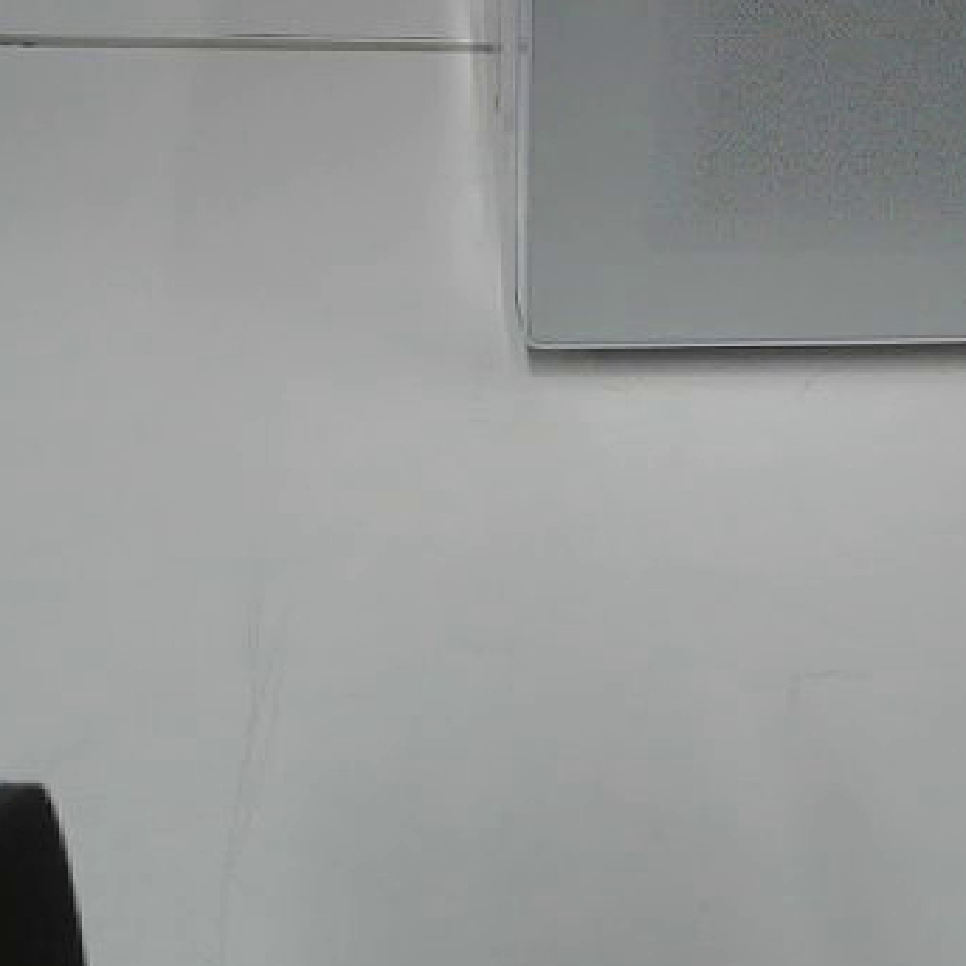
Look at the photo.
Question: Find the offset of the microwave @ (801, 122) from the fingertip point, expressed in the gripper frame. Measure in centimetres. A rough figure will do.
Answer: 6cm right / 3cm up / 39cm forward

